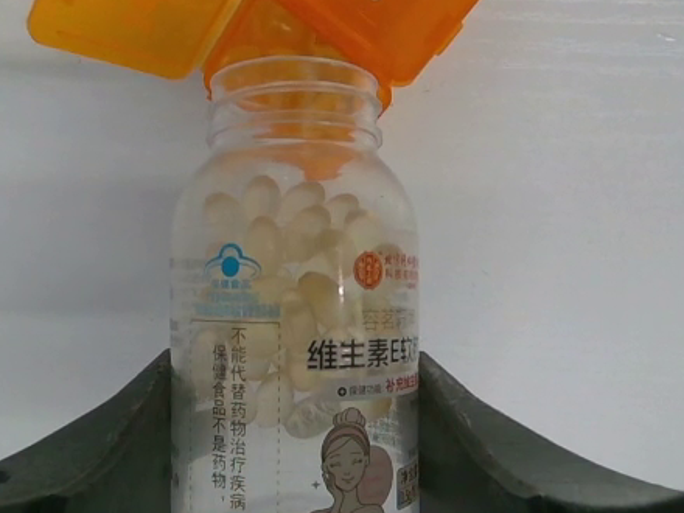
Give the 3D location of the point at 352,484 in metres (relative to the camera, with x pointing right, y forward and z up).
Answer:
(0.002, 0.104, -0.040)

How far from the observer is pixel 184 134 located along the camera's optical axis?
0.172m

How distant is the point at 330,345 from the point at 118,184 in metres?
0.108

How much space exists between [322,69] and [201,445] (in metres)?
0.073

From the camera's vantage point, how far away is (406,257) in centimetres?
12.0

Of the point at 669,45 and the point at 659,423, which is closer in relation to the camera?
the point at 669,45

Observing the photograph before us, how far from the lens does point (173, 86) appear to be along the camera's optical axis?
165mm

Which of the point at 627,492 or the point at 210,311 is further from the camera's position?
the point at 210,311

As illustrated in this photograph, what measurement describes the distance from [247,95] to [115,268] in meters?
0.107

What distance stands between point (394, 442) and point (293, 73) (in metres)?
0.071

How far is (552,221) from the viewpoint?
0.576 ft

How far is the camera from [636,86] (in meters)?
0.155

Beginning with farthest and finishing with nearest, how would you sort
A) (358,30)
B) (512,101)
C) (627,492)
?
(512,101), (358,30), (627,492)

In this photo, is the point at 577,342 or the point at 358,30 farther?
the point at 577,342

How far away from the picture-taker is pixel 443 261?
0.185m

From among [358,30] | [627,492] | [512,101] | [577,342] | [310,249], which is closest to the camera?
[627,492]

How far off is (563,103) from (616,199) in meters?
0.032

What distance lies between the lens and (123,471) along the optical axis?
8.9 cm

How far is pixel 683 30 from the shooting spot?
0.148 m

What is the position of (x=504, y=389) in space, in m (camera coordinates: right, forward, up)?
(0.056, 0.209, -0.046)

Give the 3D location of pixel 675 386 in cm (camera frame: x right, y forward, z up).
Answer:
(10.9, 20.2, -4.3)

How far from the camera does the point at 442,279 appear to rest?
0.189m

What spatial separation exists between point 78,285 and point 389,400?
137 mm
